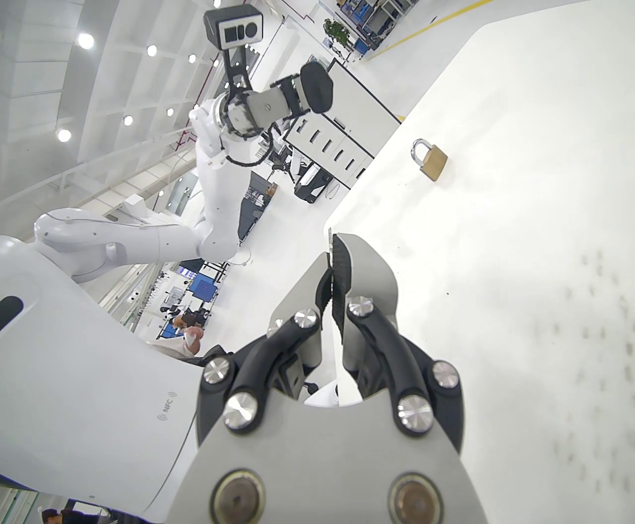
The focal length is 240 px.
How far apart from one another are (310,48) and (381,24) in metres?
1.585

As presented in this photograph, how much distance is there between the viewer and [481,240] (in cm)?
24.6

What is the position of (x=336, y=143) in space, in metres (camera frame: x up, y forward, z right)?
(0.924, 2.116, 0.141)

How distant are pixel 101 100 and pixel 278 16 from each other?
396.1cm

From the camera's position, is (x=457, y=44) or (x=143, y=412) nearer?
(x=143, y=412)

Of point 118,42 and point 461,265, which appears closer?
point 461,265

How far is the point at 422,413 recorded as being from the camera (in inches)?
2.15

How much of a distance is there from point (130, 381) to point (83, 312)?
12.1 cm

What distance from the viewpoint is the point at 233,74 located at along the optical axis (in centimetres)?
33.3

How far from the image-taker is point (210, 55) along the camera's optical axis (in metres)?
4.989

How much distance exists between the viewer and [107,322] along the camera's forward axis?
0.337 meters

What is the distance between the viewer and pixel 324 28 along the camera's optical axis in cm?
486.4

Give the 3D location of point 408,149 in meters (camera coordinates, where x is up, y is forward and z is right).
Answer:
(0.203, 0.493, 0.184)

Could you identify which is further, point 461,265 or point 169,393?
point 169,393

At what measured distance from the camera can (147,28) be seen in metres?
3.244

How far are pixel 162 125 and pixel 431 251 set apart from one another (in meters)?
6.412

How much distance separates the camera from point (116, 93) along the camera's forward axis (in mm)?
3447

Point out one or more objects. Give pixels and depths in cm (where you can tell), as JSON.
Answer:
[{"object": "brass padlock", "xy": [430, 157], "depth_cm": 35.7}, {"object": "key", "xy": [329, 242]}]
